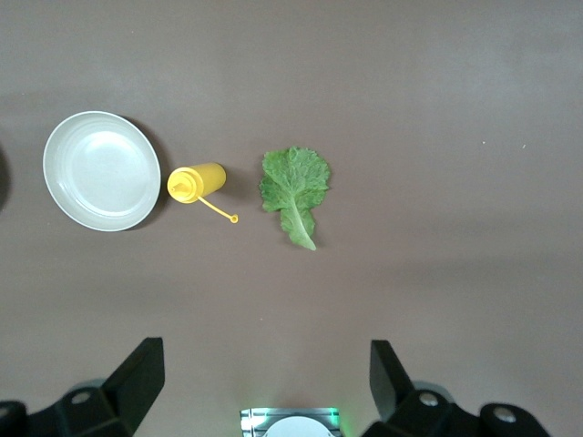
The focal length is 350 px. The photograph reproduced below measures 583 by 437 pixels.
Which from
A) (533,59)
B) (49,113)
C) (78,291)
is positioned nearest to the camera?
(533,59)

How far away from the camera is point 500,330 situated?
0.641 m

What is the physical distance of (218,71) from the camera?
0.559 meters

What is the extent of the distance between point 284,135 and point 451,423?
0.522 metres

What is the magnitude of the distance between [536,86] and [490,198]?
0.184 m

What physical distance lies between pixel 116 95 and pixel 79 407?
1.926ft

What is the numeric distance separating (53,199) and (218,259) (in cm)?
31.2

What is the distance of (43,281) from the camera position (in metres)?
0.660

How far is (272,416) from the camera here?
706 millimetres

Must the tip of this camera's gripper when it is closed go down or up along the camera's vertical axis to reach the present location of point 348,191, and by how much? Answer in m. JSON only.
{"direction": "up", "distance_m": 0.108}

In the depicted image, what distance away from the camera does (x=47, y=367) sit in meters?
0.703

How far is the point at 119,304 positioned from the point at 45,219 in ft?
0.666

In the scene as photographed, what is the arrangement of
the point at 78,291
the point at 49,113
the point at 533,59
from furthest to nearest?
1. the point at 78,291
2. the point at 49,113
3. the point at 533,59

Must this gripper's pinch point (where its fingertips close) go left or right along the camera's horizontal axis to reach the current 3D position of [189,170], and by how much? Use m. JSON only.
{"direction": "left", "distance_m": 0.126}

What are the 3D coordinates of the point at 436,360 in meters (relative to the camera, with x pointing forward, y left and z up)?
(0.660, -0.270, -0.264)

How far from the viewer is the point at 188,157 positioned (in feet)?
1.948

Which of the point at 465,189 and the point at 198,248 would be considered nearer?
the point at 465,189

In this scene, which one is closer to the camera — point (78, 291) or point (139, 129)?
point (139, 129)

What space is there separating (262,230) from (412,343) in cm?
34.9

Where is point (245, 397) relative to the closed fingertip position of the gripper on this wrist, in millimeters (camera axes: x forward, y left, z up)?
(535, 85, -294)

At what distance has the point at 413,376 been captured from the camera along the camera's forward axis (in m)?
0.671

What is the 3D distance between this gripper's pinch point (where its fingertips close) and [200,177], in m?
0.346

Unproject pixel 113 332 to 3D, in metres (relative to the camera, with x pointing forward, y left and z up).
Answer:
(0.678, 0.350, -0.219)

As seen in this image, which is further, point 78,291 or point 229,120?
point 78,291

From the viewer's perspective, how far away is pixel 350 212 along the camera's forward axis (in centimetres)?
60.3

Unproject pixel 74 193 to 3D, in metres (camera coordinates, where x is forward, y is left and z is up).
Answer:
(0.607, 0.381, 0.046)

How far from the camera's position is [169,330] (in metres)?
0.672
